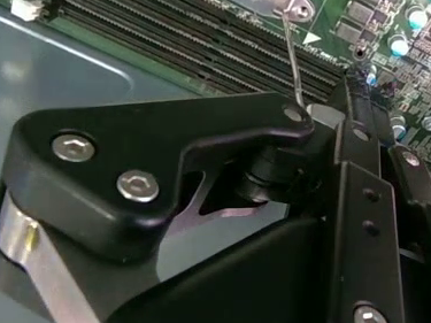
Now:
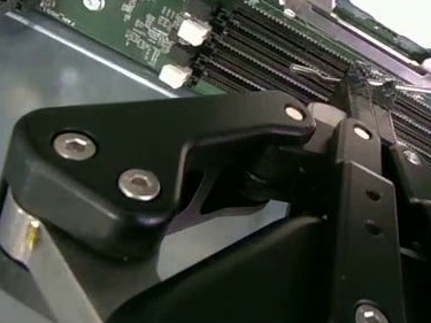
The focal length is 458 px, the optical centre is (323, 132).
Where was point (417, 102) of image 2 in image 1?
[257, 27]
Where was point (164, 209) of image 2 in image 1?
on the gripper
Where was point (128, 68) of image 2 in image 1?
out of view
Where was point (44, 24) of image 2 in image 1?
out of view
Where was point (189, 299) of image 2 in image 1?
on the gripper
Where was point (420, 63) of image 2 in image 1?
out of view
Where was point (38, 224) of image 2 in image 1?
on the gripper
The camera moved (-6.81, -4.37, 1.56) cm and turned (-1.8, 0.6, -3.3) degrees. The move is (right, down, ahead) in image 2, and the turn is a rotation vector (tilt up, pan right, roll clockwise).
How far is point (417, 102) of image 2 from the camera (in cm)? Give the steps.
Match in image 1: (257, 27)
Lens distortion: small
Corrected for the turn = (257, 27) rotated by (1.8, -0.6, 3.3) degrees = (258, 8)
Shift in x = 258 − 417 = -159 px
Pixels from centre = 258 − 323 = -65 px
Depth = (focal length × move right − pixels from centre × move ahead) ÷ shift = (458 × (-6.81) − (-65) × 1.56) ÷ (-159) = (-3118.98 − (-101.4)) ÷ (-159) = -3017.58 ÷ (-159) = 19.0 cm
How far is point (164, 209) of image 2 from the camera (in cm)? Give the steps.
Match in image 1: it moves with the camera, so can't triangulate
Depth ≈ 7.0 cm
